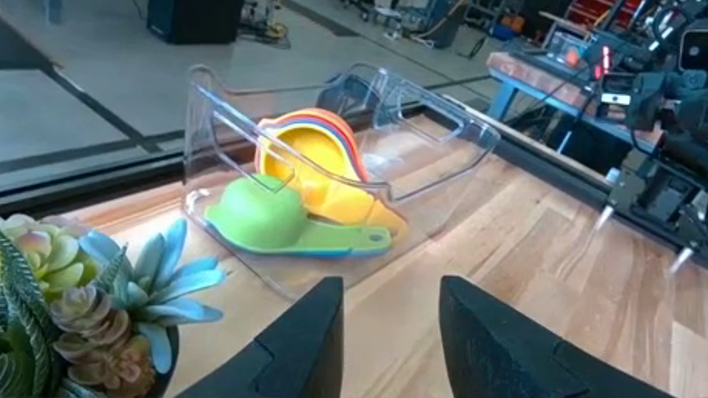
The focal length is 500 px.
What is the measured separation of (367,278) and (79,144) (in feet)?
6.637

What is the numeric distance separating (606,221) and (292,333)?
0.705m

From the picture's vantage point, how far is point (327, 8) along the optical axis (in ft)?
17.916

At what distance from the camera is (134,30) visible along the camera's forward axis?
3.367 meters

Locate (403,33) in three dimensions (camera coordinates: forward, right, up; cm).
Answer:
(554.9, 54.0, 181.9)

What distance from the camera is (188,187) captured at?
0.370 m

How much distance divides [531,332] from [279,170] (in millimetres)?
308

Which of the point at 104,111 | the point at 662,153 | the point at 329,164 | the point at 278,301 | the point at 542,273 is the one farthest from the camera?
the point at 104,111

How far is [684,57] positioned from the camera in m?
0.531

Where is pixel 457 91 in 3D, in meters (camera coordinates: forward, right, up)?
(4.500, 0.921, 0.955)

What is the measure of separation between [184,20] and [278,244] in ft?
11.128

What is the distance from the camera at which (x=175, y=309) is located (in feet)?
0.581

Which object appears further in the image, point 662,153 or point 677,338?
point 662,153

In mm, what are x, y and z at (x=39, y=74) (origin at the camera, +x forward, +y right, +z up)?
(2425, -1533, 604)

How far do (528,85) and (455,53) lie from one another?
4048 millimetres

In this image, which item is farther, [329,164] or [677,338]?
[677,338]

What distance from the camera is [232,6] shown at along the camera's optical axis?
11.676 feet

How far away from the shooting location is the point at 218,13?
3511 millimetres

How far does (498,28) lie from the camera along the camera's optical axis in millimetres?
4929

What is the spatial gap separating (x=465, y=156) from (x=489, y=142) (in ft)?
0.251

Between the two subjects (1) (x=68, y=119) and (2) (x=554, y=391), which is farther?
(1) (x=68, y=119)

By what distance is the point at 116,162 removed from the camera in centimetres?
39.0

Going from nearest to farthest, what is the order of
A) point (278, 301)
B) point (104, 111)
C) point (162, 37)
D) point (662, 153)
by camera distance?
point (278, 301) < point (662, 153) < point (104, 111) < point (162, 37)
